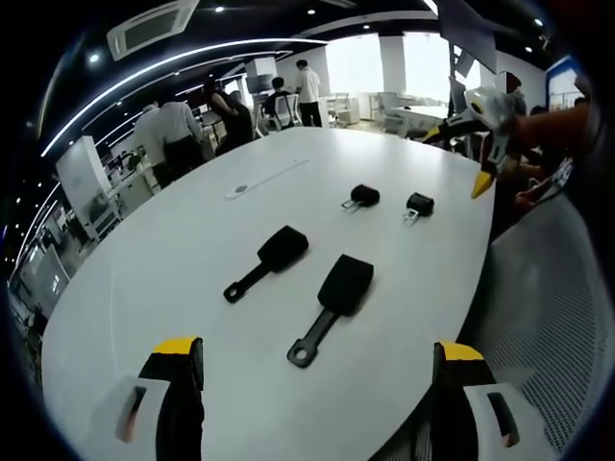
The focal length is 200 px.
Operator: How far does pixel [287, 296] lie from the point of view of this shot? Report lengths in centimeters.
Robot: It's about 27.8 cm away.
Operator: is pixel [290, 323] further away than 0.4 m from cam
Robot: No
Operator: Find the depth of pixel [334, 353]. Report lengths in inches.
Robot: Its depth is about 8.3 in.
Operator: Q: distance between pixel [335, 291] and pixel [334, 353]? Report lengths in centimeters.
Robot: It comes to 7.7 cm.
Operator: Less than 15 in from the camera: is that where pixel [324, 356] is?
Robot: Yes
